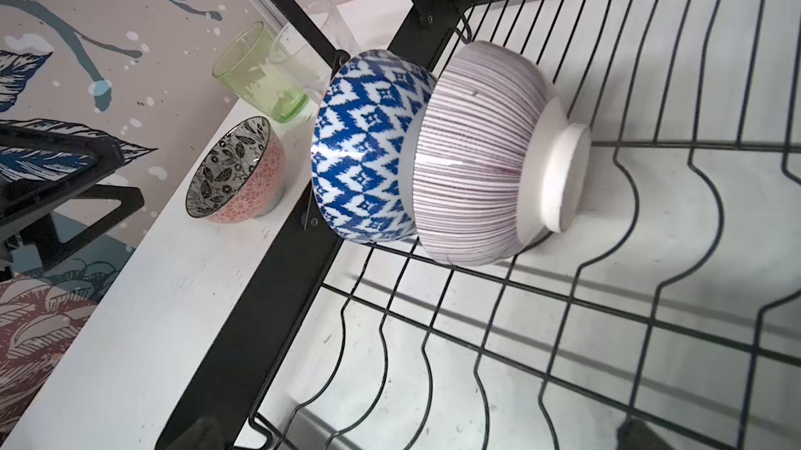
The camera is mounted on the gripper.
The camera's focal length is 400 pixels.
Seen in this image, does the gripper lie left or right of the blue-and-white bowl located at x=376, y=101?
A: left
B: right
B
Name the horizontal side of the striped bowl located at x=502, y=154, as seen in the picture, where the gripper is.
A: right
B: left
B
